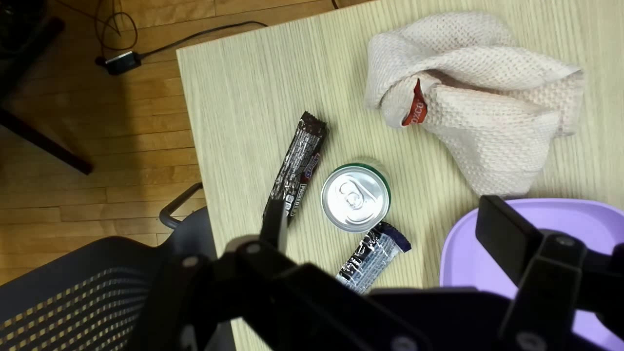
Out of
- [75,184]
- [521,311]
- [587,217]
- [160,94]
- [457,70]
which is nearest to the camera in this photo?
[521,311]

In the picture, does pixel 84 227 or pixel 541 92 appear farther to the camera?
pixel 84 227

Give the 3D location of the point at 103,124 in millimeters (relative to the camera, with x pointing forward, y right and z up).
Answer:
(1271, -758, 167)

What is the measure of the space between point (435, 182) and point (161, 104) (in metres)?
1.098

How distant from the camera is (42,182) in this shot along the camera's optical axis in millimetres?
1345

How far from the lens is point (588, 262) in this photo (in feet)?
0.360

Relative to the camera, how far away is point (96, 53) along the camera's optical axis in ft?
4.093

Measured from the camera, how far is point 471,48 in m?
0.272

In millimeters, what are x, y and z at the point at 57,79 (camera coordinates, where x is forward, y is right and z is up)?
(1289, -933, 332)

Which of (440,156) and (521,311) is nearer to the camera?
(521,311)

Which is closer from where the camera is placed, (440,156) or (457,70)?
(457,70)

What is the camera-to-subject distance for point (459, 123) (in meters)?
0.288

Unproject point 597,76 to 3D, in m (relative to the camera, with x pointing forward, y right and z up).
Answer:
(0.333, 0.265, 0.089)

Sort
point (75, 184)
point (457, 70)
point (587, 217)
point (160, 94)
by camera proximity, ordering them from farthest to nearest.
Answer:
point (75, 184) > point (160, 94) > point (587, 217) > point (457, 70)

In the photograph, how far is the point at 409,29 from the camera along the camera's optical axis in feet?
1.105

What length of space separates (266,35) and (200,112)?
115 millimetres

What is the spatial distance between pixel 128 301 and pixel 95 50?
1015 mm

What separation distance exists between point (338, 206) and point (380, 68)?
12.2 cm

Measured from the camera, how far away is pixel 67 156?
4.108ft

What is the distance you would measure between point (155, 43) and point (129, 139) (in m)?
0.342

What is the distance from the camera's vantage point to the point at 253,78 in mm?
394

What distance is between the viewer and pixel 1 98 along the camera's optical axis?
129.7 cm

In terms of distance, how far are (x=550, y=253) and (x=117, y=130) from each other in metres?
1.403
